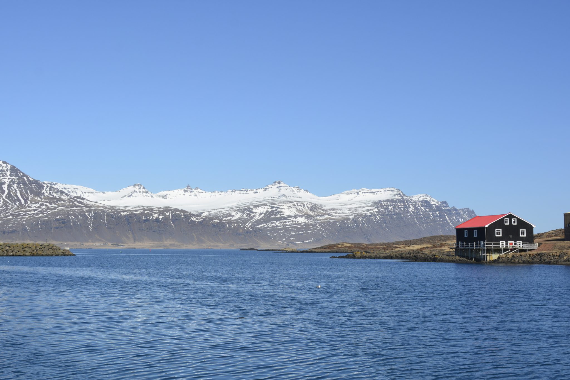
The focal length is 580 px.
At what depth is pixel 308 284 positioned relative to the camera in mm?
78562

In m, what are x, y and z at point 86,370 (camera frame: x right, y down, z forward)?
(-9.39, 8.56, 27.36)

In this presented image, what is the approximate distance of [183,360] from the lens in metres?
29.3

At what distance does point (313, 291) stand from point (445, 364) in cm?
3910

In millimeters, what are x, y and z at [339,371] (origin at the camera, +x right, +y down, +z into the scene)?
(2587, 8671, 27578)

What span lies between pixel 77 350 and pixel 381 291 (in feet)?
136

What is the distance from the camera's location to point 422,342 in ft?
114

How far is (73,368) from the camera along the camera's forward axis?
27812mm

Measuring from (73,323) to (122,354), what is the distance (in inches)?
457

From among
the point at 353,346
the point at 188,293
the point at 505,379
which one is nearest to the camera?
the point at 505,379

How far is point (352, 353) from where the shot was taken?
31.7m

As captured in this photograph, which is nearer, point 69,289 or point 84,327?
point 84,327

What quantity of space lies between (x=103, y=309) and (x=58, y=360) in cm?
1943

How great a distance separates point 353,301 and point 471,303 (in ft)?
36.5

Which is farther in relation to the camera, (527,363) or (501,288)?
(501,288)

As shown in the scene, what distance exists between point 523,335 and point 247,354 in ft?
61.3

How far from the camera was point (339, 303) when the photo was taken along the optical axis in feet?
181

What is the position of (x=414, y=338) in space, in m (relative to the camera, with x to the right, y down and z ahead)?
(8.15, 9.33, 36.38)

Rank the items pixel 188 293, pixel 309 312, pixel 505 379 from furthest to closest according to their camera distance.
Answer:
pixel 188 293 → pixel 309 312 → pixel 505 379

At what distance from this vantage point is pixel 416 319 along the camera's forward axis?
44250 millimetres

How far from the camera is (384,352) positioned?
32125mm

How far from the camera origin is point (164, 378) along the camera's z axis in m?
26.0
